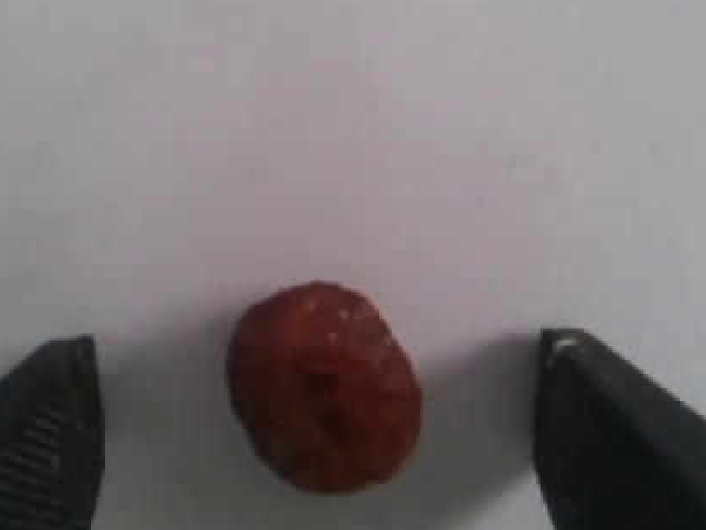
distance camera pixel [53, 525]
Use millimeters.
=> About 103 mm
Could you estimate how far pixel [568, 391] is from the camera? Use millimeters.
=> About 109 mm
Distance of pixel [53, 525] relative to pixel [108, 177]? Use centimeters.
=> About 4 cm
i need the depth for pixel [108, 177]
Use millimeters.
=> About 115 mm
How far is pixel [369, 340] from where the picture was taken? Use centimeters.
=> About 11 cm
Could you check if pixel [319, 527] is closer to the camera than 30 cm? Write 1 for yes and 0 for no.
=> 1
